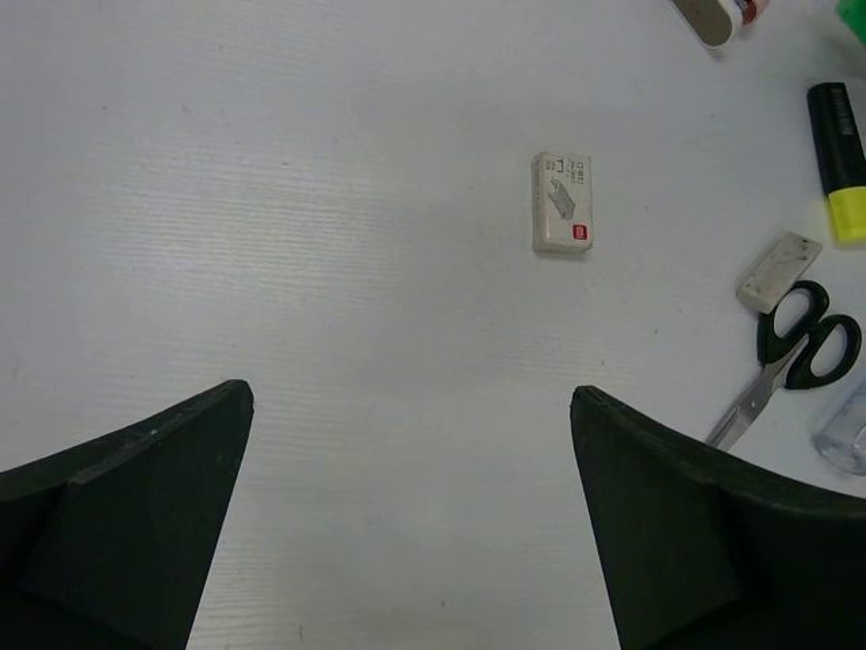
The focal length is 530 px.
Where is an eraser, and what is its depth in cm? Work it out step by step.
Position in the image: (792, 256)
Edges: (749, 307), (806, 238)
Apparent span = sqrt((806 - 749)^2 + (307 - 238)^2) = 89 px
Real span ≈ 5.6 cm
Distance from the camera = focal length * real span / apparent span = 530 * 5.6 / 89 = 33.3 cm
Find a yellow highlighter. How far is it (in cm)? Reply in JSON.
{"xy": [834, 127], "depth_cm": 33.3}
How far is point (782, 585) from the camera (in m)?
0.061
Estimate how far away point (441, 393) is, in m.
0.282
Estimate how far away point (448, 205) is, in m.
0.295
